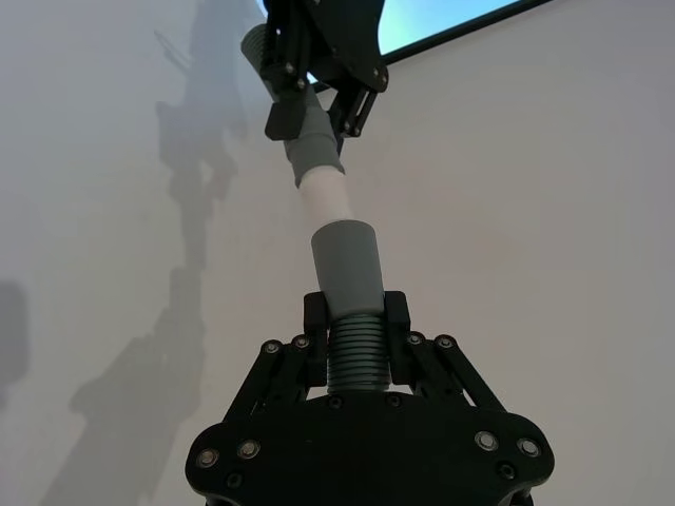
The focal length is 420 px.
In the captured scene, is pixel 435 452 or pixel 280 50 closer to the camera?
pixel 435 452

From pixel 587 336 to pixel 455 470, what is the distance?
0.389 meters

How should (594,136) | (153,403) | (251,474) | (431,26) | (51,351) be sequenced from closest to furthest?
(251,474) → (51,351) → (153,403) → (594,136) → (431,26)

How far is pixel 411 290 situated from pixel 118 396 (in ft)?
1.163

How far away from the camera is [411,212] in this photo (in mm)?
569

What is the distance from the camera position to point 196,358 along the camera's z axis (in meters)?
0.271

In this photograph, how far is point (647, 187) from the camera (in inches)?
19.58

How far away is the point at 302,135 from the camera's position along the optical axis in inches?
8.15

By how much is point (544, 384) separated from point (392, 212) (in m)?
0.292

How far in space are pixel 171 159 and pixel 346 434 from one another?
0.859 feet

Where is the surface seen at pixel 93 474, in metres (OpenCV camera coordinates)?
(-0.116, 0.104, 0.193)

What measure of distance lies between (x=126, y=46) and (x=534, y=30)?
659mm

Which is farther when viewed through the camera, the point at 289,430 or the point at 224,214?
the point at 224,214

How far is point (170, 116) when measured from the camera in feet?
1.042

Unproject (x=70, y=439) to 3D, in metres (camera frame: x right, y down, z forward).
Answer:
(-0.124, 0.086, 0.189)

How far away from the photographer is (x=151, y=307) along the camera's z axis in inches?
9.91

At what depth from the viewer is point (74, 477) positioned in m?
0.185

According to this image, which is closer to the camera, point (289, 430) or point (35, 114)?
point (289, 430)

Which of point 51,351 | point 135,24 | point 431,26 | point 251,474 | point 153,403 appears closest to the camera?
point 251,474

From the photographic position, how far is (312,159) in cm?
19.9

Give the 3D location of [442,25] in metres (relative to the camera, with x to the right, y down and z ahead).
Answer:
(0.191, -0.423, 0.764)

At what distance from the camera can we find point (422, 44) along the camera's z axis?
0.768 meters

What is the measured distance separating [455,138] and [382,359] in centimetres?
51.6
